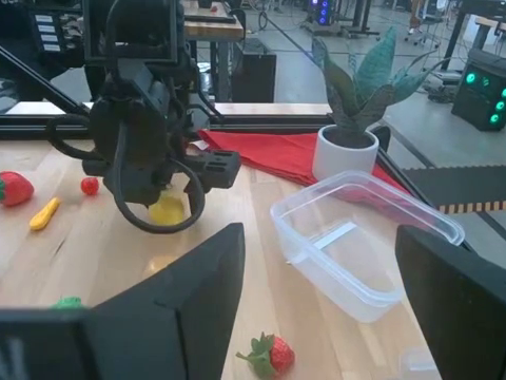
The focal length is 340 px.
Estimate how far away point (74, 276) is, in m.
0.37
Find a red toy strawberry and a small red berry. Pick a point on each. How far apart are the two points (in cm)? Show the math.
Red toy strawberry: pixel (11, 188), depth ≈ 43.9 cm
Small red berry: pixel (88, 189), depth ≈ 48.2 cm
Offset in the image plane ≈ 7.7 cm
Depth offset = 48.2 − 43.9 = 4.3 cm
Distance = √(offset in the image plane² + depth offset²) = √(7.7² + 4.3²) = 8.8 cm
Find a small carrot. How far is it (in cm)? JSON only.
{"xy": [38, 222], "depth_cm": 42.1}
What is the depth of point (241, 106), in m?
0.82
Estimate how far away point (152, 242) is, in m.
0.42
